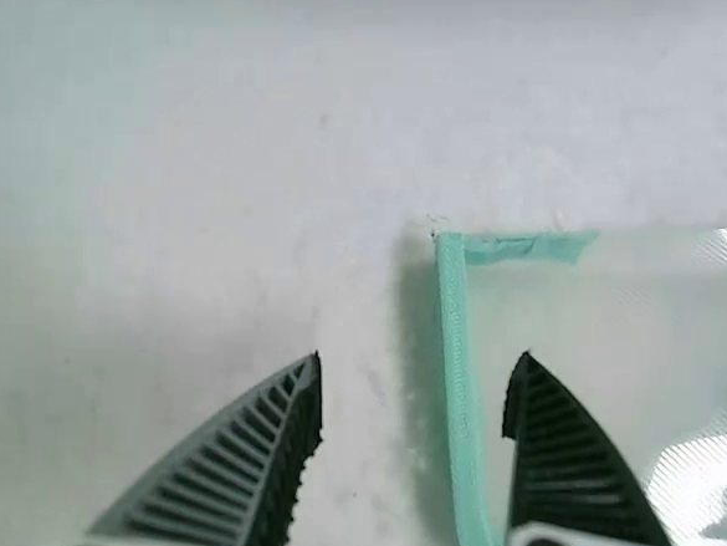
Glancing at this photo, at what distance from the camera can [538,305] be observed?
23.1cm

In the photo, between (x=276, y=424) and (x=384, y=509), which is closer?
(x=276, y=424)

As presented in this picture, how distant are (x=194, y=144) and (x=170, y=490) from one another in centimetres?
19.4

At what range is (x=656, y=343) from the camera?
227mm

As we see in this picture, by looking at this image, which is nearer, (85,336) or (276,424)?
(276,424)

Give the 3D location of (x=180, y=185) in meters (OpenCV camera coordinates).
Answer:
(-0.080, -0.038, 0.244)

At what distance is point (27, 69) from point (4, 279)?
0.106m

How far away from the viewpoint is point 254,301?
22.7 cm

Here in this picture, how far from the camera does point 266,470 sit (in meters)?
0.094

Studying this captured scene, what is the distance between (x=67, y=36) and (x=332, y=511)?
25.1 cm

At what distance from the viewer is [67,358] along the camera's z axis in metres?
0.215

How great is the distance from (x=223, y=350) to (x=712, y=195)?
21.9 centimetres

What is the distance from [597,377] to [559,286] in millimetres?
39

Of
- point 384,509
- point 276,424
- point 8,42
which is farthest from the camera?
point 8,42

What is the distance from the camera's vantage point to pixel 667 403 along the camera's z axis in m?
0.218

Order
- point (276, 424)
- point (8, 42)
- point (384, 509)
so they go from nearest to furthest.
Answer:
point (276, 424) → point (384, 509) → point (8, 42)

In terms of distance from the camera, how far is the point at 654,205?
24.6 centimetres

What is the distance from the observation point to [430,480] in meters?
0.204

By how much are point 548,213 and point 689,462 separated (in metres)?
0.109

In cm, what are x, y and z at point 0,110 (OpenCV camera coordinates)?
(-16.7, -7.5, 25.5)

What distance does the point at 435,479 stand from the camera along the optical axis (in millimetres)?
204

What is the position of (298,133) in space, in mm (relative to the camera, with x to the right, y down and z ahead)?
(-29, -63, 254)

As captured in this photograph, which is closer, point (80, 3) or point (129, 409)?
point (129, 409)
